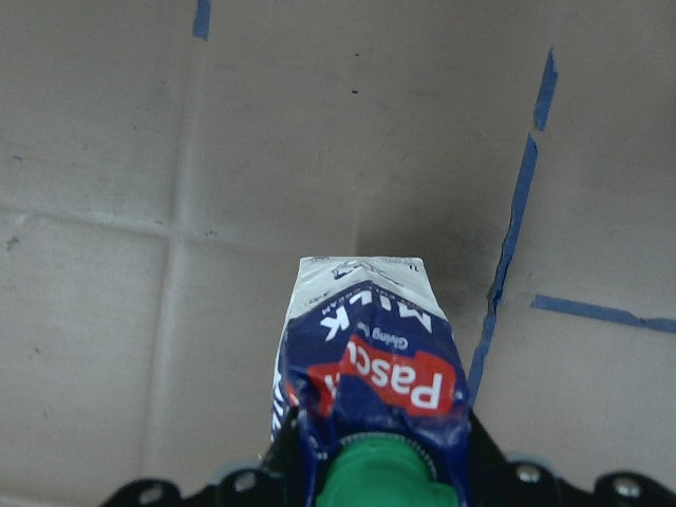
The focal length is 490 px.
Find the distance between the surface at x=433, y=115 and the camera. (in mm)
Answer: 339 mm
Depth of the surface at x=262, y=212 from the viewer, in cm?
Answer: 35 cm
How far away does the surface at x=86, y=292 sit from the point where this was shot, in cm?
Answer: 36 cm
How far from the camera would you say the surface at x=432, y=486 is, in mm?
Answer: 127 mm
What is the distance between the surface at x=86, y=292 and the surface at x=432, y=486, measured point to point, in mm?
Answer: 318 mm
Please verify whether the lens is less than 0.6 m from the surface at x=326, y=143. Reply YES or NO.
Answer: YES
